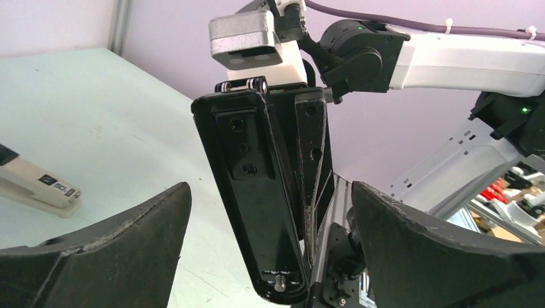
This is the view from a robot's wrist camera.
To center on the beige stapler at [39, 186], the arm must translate left.
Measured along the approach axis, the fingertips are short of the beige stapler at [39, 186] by 10.6cm.
